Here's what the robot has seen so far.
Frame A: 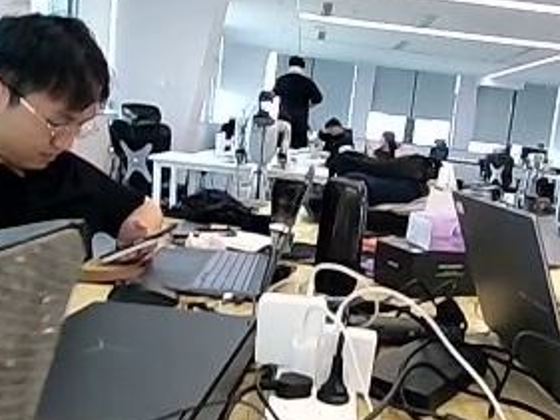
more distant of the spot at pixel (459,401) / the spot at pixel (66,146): the spot at pixel (66,146)
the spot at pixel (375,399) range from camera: 67cm
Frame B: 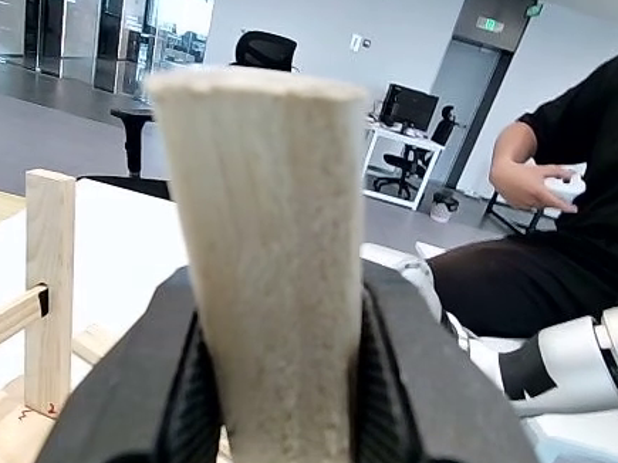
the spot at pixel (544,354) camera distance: 39cm
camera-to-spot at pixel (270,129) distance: 5cm
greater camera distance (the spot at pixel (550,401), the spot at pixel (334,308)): the spot at pixel (550,401)
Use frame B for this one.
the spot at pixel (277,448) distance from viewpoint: 7cm
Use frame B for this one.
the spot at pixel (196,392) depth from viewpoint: 6cm
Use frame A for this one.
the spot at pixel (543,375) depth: 72cm
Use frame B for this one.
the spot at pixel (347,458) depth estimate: 7cm
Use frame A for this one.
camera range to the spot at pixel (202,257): 131cm
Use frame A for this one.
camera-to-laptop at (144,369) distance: 67cm
